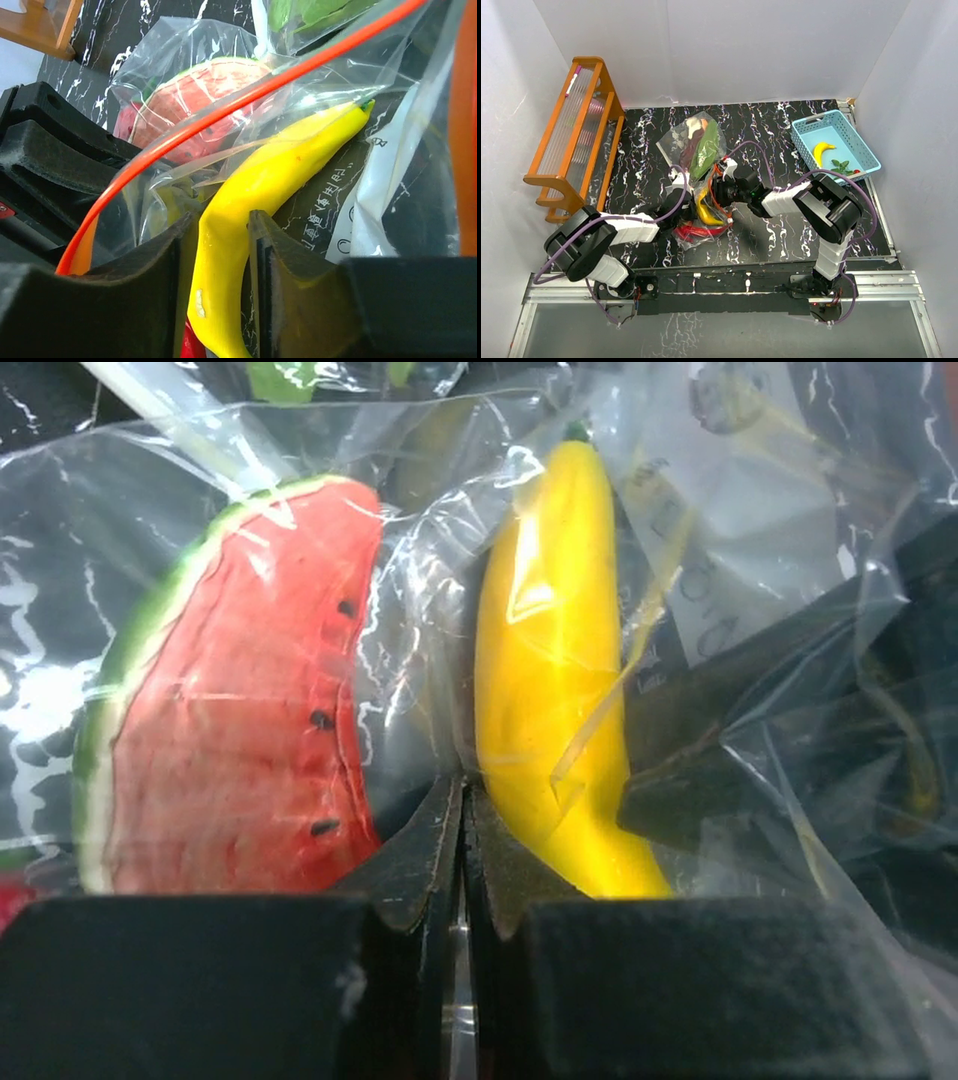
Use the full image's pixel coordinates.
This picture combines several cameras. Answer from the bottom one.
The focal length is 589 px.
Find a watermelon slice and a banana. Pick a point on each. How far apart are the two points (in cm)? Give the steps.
Watermelon slice: at (241, 693), depth: about 11.4 cm
Banana: at (554, 662), depth: about 12.5 cm
Difference across the image: about 6.3 cm
Depth difference = 12.5 - 11.4 = 1.1 cm
Distance = sqrt(difference across the image^2 + depth difference^2) = sqrt(6.3^2 + 1.1^2) = 6.4 cm
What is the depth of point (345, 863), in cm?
12.3
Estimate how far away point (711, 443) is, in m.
0.17
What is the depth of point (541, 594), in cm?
12.9
